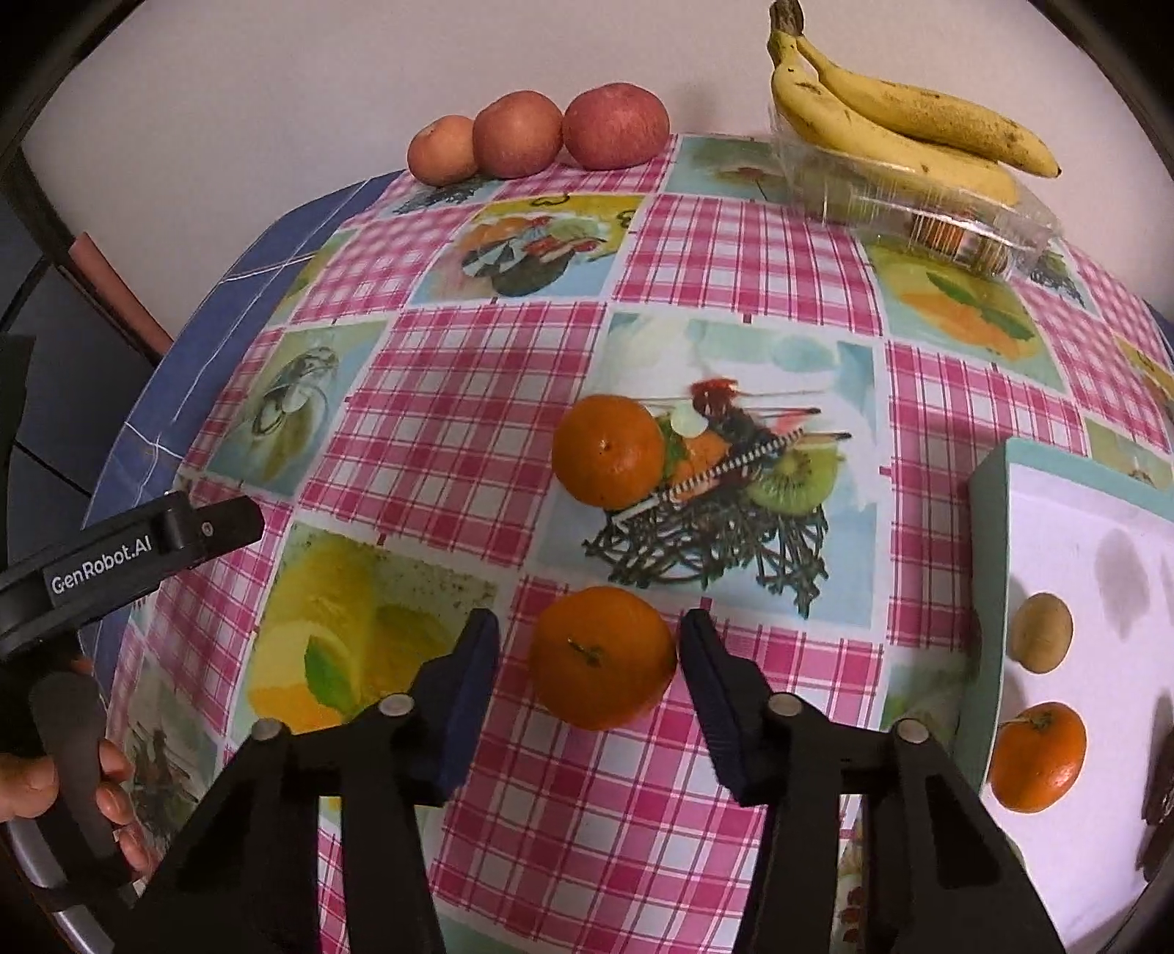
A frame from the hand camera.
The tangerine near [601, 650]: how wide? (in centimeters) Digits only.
3.7
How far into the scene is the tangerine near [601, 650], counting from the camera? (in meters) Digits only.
0.102
